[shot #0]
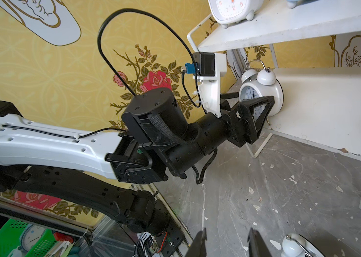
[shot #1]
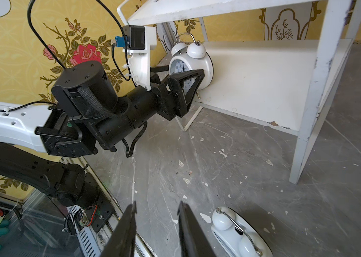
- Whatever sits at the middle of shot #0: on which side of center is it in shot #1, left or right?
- left
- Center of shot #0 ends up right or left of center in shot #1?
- left
